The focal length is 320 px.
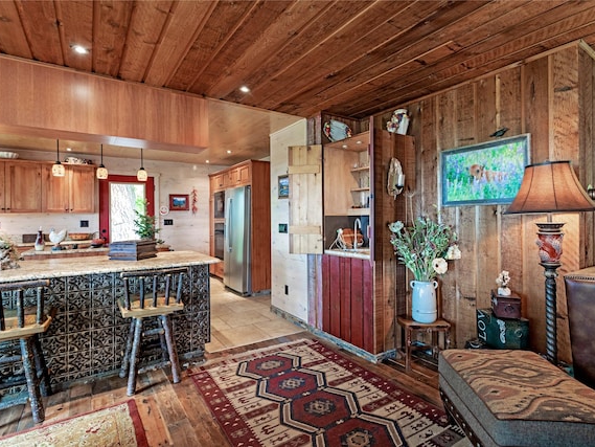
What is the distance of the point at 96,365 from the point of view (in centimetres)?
261

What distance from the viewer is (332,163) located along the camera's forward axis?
3495mm

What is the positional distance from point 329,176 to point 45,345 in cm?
286

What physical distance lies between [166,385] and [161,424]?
513mm

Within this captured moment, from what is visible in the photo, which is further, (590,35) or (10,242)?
(10,242)

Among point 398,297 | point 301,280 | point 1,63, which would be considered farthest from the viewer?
point 301,280

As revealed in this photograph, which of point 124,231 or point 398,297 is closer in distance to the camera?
point 398,297

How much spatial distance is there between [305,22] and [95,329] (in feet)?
9.04

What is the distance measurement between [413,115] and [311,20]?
1.66 metres

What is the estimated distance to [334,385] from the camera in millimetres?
2452

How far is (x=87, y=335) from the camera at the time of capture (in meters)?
2.57

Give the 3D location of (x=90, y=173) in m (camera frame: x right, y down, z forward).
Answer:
(-3.73, -0.91, 5.83)

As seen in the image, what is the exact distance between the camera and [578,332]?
1.73 m

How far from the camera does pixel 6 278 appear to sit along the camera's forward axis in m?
2.16

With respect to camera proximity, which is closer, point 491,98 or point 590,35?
point 590,35

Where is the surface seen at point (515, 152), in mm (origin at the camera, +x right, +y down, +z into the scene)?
(1647, -539, 2381)

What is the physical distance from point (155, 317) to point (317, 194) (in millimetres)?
1976

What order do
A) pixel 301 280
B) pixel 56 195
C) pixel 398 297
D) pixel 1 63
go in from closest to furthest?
1. pixel 1 63
2. pixel 398 297
3. pixel 301 280
4. pixel 56 195

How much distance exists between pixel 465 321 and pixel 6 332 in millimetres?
3318

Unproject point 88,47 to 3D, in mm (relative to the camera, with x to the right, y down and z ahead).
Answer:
(-1426, -1200, 2205)

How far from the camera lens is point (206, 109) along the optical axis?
10.2ft

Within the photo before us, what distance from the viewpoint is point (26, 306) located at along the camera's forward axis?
2362 mm

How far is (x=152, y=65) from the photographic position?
2461 mm
